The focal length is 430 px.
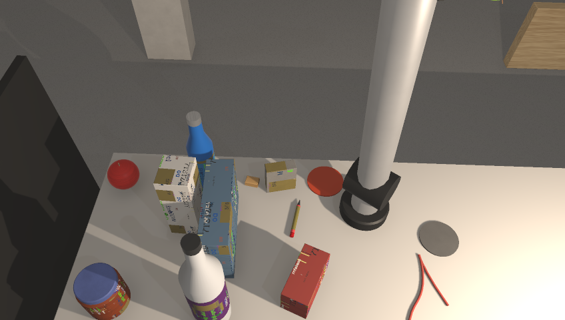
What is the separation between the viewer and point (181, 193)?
2.828 feet

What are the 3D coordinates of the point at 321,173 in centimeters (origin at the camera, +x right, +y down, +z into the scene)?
(10.0, 3.3, 110.4)

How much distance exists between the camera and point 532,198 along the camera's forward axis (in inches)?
42.15

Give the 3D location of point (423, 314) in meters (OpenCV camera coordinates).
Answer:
(0.290, 0.317, 0.888)

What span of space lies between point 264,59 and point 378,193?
1.839 metres

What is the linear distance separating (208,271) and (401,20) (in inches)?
18.70

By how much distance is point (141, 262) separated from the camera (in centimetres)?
94.9

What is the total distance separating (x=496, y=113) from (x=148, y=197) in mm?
1984

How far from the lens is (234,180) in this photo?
37.52 inches

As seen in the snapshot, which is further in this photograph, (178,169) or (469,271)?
(469,271)

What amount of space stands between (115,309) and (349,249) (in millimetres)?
505

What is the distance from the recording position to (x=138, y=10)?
2.316m

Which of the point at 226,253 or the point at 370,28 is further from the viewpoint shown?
the point at 370,28

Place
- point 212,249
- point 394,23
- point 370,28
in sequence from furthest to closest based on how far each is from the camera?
point 370,28 → point 212,249 → point 394,23

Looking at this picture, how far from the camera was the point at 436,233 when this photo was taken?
100.0 cm

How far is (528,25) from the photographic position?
7.682 feet

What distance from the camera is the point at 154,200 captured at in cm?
105.0

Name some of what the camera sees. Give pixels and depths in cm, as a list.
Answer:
- pen [295, 220]: 101.0 cm
- coaster [438, 239]: 99.2 cm
- box [220, 213]: 85.6 cm
